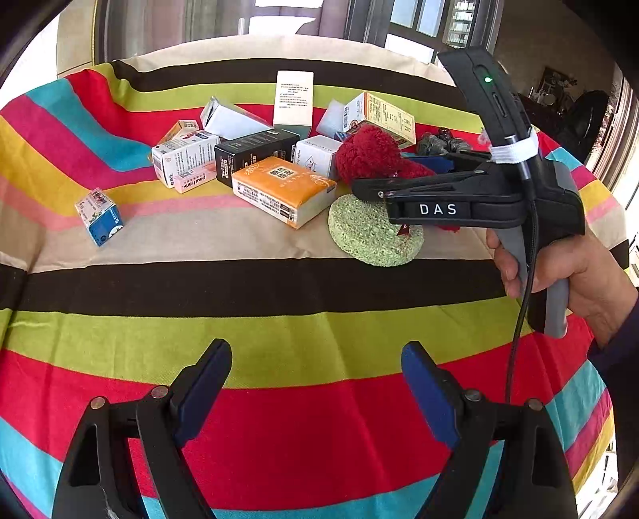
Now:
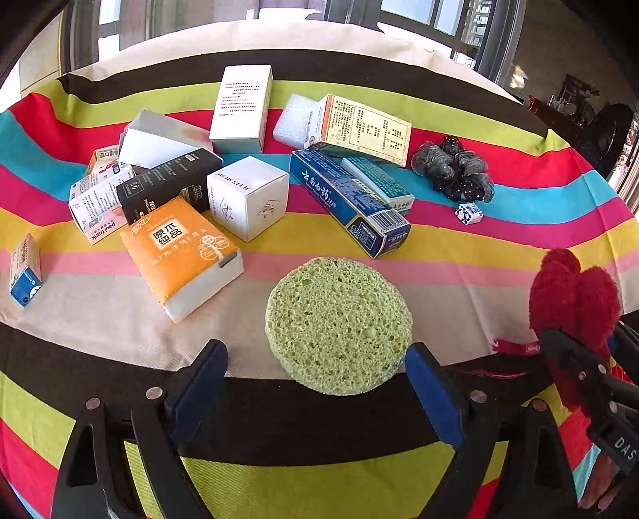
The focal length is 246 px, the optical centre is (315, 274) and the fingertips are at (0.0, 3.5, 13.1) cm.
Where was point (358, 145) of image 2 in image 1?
[387, 125]
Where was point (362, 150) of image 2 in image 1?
[389, 129]
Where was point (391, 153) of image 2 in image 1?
[406, 134]
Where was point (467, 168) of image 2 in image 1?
[458, 149]
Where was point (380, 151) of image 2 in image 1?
[399, 131]
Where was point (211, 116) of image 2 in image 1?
[272, 107]
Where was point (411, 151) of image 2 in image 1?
[416, 138]
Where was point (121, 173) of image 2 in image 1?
[209, 139]
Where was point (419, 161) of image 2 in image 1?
[422, 146]
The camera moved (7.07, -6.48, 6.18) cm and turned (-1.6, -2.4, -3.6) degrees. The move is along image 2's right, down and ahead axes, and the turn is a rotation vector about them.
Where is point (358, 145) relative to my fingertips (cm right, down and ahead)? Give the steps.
Same point in image 1: (387, 125)
Lens distortion: too large to triangulate
Depth by eye: about 19.5 cm
Right of the camera: about 3.8 cm
Down from the camera: about -11.5 cm
Offset = (right, down, depth) - fingertips = (3.8, -11.5, 19.5) - (0.0, 3.5, 13.1) = (3.8, -15.0, 6.4) cm
Would the fingertips close on that exact spot? no
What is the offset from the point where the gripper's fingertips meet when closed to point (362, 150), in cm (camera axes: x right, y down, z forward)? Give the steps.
Same point in image 1: (389, 129)
Lens distortion: too large to triangulate
Depth by eye: about 19.7 cm
Right of the camera: about 4.2 cm
Down from the camera: about -11.1 cm
Offset = (right, down, depth) - fingertips = (4.2, -11.1, 19.7) - (0.0, 3.5, 13.1) = (4.2, -14.6, 6.6) cm
Would the fingertips close on that exact spot? no
